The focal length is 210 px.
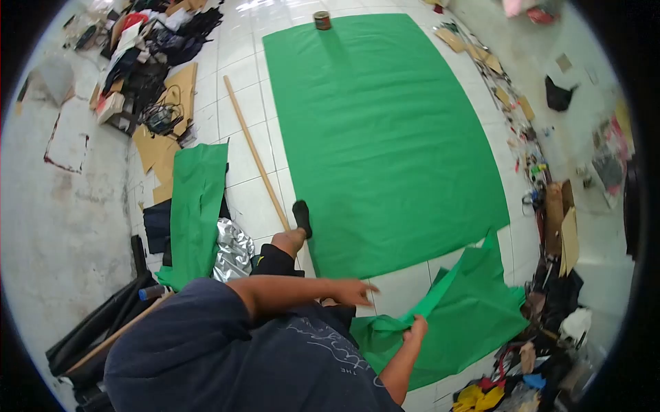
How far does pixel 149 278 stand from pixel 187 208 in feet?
3.13

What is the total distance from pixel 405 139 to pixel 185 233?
5.007 feet

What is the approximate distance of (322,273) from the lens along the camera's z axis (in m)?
1.25

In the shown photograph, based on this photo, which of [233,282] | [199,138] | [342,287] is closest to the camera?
[233,282]

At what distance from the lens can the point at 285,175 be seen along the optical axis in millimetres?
1324

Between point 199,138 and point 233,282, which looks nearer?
point 233,282

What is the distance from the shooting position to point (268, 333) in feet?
0.70

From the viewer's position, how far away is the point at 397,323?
21.28 inches

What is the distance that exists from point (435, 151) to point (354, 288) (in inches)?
45.59

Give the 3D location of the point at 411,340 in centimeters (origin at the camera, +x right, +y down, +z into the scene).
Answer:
(25.9, 36.5, 45.5)

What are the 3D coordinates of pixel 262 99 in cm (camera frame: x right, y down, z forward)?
(-40.4, -79.6, 137.4)

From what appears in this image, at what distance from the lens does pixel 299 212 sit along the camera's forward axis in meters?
1.22

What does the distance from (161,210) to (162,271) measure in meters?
0.58

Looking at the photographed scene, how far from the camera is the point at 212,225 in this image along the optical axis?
1.16 meters

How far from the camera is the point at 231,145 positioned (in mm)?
1412

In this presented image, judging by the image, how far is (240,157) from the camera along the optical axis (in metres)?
1.39

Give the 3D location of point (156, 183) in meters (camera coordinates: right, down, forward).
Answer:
(-1.423, -0.216, 1.455)

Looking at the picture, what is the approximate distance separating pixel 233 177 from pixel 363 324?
1255 millimetres

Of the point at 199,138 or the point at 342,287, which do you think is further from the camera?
the point at 199,138

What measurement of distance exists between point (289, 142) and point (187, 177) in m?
0.75

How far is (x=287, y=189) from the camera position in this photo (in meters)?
1.31

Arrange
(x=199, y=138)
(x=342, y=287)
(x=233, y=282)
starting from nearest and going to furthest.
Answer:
1. (x=233, y=282)
2. (x=342, y=287)
3. (x=199, y=138)

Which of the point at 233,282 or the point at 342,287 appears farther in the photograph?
the point at 342,287
